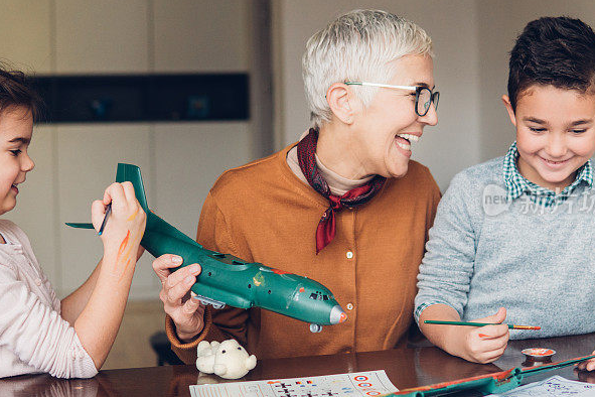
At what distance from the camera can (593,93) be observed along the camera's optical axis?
1.54 meters

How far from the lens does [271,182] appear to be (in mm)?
1811

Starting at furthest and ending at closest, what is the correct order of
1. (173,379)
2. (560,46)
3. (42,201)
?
(42,201) > (560,46) > (173,379)

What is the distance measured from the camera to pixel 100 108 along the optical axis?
6067 millimetres

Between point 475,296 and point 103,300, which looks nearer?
point 103,300

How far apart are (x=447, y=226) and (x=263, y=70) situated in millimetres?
4482

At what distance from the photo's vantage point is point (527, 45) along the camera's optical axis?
159 cm

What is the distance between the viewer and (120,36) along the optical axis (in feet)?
19.6

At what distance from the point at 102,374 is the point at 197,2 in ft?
16.5

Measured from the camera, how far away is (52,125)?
5921 mm

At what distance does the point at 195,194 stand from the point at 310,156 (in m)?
4.41

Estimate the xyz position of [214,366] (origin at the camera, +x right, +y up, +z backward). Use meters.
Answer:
(-0.14, -0.28, -1.29)

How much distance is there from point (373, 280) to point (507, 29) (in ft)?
9.14

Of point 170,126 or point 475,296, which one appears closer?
point 475,296

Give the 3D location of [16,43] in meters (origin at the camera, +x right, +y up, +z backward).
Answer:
(-2.07, 1.14, -5.81)

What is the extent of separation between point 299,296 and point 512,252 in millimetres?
582

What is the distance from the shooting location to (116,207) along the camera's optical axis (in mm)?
1367

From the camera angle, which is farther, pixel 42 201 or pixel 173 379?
pixel 42 201

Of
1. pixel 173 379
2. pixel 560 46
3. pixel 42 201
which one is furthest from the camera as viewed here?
pixel 42 201

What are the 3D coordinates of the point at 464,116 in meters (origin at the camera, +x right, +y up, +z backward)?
(0.99, 0.49, -4.63)

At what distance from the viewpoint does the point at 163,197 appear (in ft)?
19.9

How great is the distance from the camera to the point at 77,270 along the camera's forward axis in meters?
6.00

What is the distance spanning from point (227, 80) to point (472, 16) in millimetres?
2210
